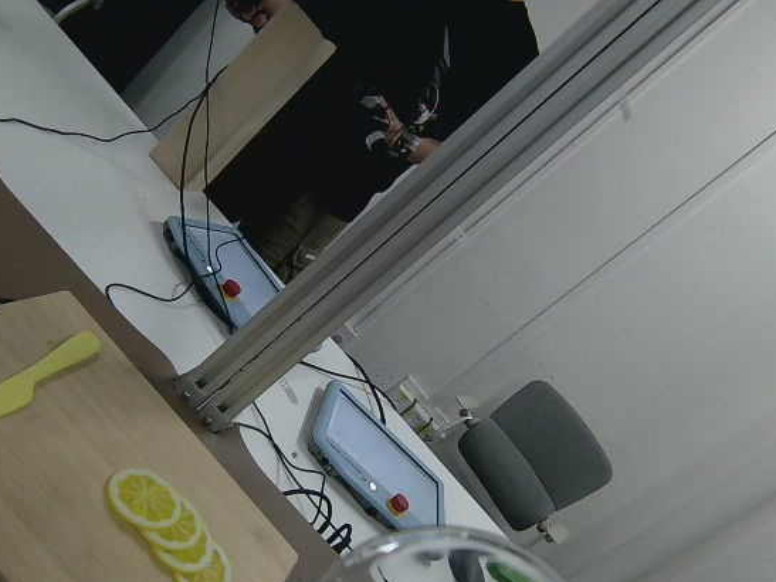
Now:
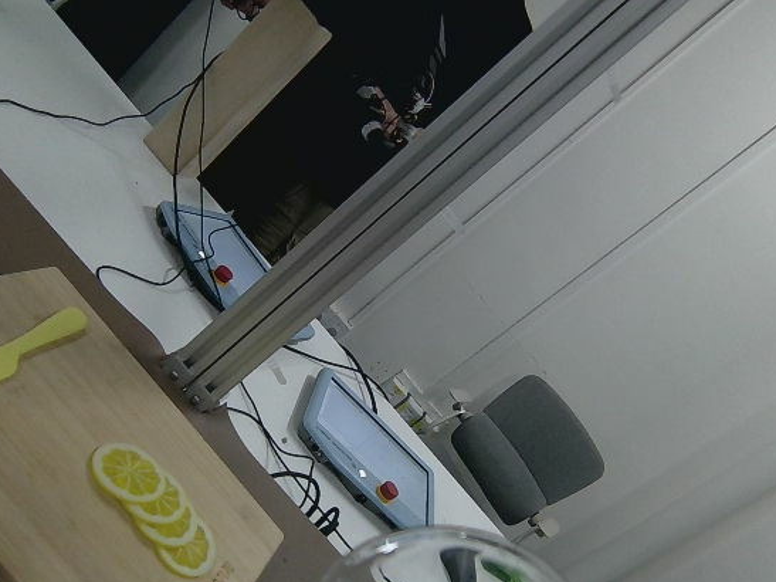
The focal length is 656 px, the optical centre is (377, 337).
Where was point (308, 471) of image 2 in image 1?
[320, 488]
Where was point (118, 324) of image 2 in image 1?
[130, 346]
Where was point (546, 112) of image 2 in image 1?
[557, 131]
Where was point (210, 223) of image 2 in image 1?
[217, 237]
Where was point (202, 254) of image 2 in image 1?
[209, 269]
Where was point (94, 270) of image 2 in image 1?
[103, 289]
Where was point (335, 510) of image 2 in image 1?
[347, 526]
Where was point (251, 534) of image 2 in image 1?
[266, 556]
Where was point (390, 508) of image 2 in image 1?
[401, 521]
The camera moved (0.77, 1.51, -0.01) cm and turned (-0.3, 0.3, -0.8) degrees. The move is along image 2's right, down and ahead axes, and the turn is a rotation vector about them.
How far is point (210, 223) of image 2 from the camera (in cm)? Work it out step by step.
Match in image 1: (217, 237)
Lens distortion: small
Without the rotation = (217, 237) rotated by (0.3, -0.3, 0.8) degrees = (215, 231)
Shift in y = 231 - 223 = 8 px, too small to triangulate
Depth ≈ 117.2 cm
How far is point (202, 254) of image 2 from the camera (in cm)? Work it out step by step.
Match in image 1: (209, 269)
Lens distortion: small
Without the rotation = (209, 269) rotated by (0.3, -0.3, 0.8) degrees = (206, 263)
Shift in y = 263 - 254 = 9 px, too small to triangulate
Depth ≈ 105.8 cm
